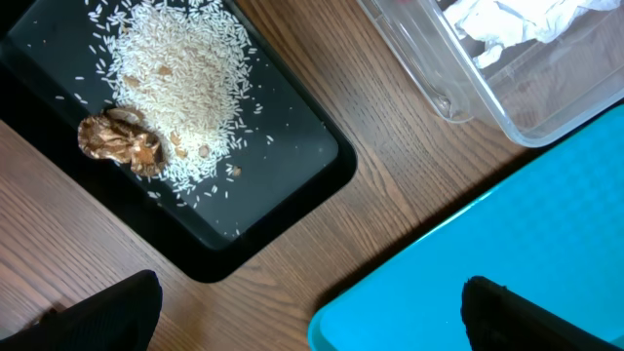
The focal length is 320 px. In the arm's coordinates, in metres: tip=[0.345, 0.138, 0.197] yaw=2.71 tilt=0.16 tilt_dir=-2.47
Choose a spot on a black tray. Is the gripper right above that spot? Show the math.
Black tray: at (297, 170)
Spot straight below the gripper: (297, 144)
Gap right in the picture ~ 0.000 m
Gap up in the picture ~ -0.024 m
Picture right, in the arm's axes = (cos(yaw), sin(yaw)) = (cos(2.71), sin(2.71)) = (-0.908, 0.418)
Picture up, in the arm's axes = (-sin(yaw), cos(yaw)) = (-0.418, -0.908)
Move = gap right * picture right + gap up * picture up = 0.000 * (-0.908, 0.418) + (-0.024) * (-0.418, -0.908) = (0.010, 0.022) m
Target = tip + move = (0.345, 0.138) + (0.010, 0.022) = (0.355, 0.160) m
Distance to move = sqrt(0.010**2 + 0.022**2) = 0.024 m
Lined up (within 0.02 m)? 0.024 >= 0.02, so no
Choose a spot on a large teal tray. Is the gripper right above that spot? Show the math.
Large teal tray: at (533, 237)
Spot straight below the gripper: (297, 144)
Gap right in the picture ~ 0.250 m
Gap up in the picture ~ -0.102 m
Picture right, in the arm's axes = (cos(yaw), sin(yaw)) = (cos(2.71), sin(2.71)) = (-0.908, 0.418)
Picture up, in the arm's axes = (-sin(yaw), cos(yaw)) = (-0.418, -0.908)
Move = gap right * picture right + gap up * picture up = 0.250 * (-0.908, 0.418) + (-0.102) * (-0.418, -0.908) = (-0.184, 0.197) m
Target = tip + move = (0.345, 0.138) + (-0.184, 0.197) = (0.161, 0.335) m
Distance to move = sqrt((-0.184)**2 + 0.197**2) = 0.270 m
Lined up (within 0.02 m)? 0.270 >= 0.02, so no
